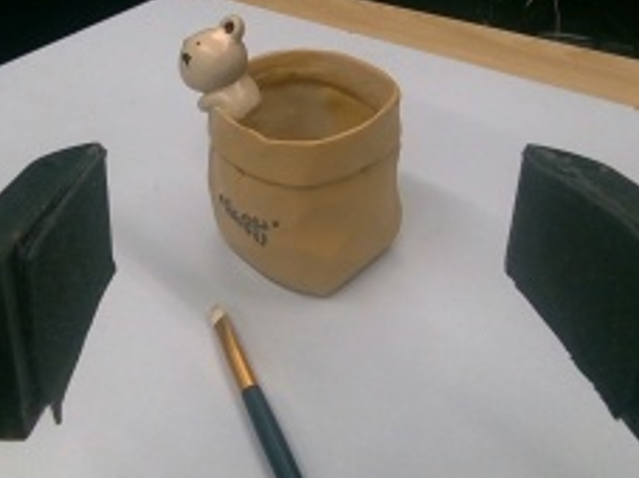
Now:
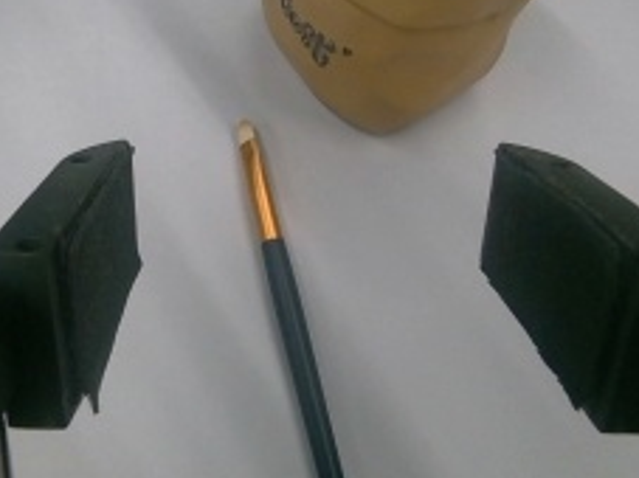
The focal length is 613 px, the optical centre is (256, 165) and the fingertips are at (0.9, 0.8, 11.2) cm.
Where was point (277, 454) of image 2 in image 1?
out of view
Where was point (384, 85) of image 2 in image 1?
[311, 243]
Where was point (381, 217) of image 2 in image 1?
[341, 356]
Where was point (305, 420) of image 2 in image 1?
out of view
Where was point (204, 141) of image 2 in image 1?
[184, 330]
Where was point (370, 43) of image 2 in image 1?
[288, 210]
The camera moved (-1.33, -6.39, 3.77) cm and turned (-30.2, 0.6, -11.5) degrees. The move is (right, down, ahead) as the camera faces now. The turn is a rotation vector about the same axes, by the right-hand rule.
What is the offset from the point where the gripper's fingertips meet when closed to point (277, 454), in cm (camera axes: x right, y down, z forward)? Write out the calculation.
In image 1: out of view, so can't triangulate
Estimated depth: about 16.5 cm
Right of the camera = (x - centre x) * depth / focal length = (277 - 256) * 16.5 / 613 = 0.6 cm
Down from the camera = (y - centre y) * depth / focal length = (454 - 165) * 16.5 / 613 = 7.8 cm
From the fingertips = (right, down, depth) - fingertips = (0.6, 7.8, 16.5) - (0.9, 0.8, 11.2) = (-0.3, 7.0, 5.3) cm
Between the fingers? no
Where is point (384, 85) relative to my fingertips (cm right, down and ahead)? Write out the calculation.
In image 1: (311, 243)
Lens distortion: small
With the camera's turn undone = (311, 243) rotated by (30.2, -0.6, 11.5) degrees = (325, -82)
Parallax in y = -82 - 85 = -167 px
Pixels from centre = -82 - 165 = -247 px
Depth = (focal length * move down - pixels from centre * move ahead) / parallax = (613 * (-6.39) - (-247) * 3.77) / (-167) = (-3917.07 - (-931.19)) / (-167) = -2985.88 / (-167) = 17.9 cm
Right of the camera = (x - centre x) * depth / focal length = (384 - 256) * 17.9 / 613 = 3.7 cm
Down from the camera = (y - centre y) * depth / focal length = (85 - 165) * 17.9 / 613 = -2.3 cm
From the fingertips = (right, down, depth) - fingertips = (3.7, -2.3, 17.9) - (0.9, 0.8, 11.2) = (2.8, -3.1, 6.7) cm
Between the fingers? no
